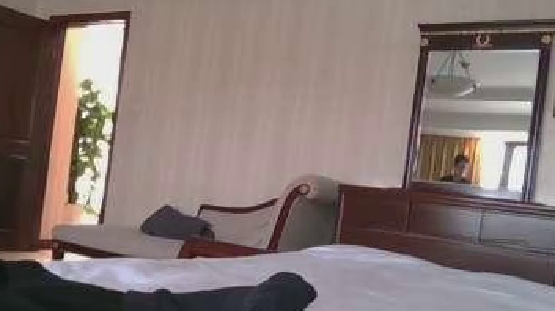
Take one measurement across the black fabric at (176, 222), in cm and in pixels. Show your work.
True size ~ 45.7 cm
Edge pixels: (148, 217), (212, 230)
Size in pixels = sqrt((212 - 148)**2 + (230 - 217)**2) = 65 px
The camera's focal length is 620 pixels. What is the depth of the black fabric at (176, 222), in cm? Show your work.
Depth = focal length * true size / size in pixels = 620 * 45.7 / 65 = 435.9 cm
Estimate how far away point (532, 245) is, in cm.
288.5
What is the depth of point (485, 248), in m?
2.995
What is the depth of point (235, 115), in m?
4.358
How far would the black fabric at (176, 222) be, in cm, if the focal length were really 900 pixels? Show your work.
Depth = focal length * true size / size in pixels = 900 * 45.7 / 65 = 632.8 cm
